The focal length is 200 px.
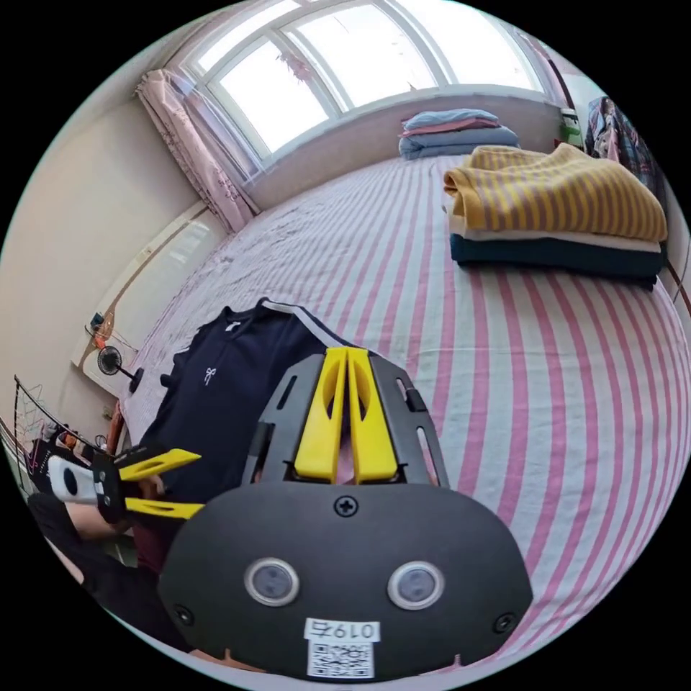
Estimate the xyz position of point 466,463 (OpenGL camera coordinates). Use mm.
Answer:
(117, -111, -160)

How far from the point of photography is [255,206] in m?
2.025

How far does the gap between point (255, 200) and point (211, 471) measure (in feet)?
9.251

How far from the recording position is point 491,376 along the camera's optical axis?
197 millimetres

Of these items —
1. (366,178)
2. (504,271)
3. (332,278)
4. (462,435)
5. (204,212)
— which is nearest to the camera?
(462,435)

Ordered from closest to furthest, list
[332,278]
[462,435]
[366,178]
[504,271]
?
[462,435], [504,271], [332,278], [366,178]

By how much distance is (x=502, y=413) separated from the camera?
169 mm

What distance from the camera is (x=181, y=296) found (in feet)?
5.094

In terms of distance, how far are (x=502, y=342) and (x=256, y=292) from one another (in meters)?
0.696

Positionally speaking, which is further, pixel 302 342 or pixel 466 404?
pixel 302 342

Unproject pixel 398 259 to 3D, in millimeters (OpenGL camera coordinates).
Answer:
(108, 194, -399)

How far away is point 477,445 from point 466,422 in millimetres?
27

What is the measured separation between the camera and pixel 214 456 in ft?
1.044

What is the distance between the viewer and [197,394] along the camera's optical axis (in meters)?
0.461

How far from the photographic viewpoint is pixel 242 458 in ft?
0.943

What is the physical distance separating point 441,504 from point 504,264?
0.388 m

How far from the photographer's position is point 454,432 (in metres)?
0.184

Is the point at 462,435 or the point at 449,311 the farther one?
the point at 449,311

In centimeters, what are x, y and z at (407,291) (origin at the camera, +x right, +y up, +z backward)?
(10.3, 10.2, -33.3)

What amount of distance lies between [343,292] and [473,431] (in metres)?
0.343

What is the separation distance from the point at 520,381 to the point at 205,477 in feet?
1.783

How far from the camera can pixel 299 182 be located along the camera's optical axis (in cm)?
165.9

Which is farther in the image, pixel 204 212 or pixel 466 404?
pixel 204 212
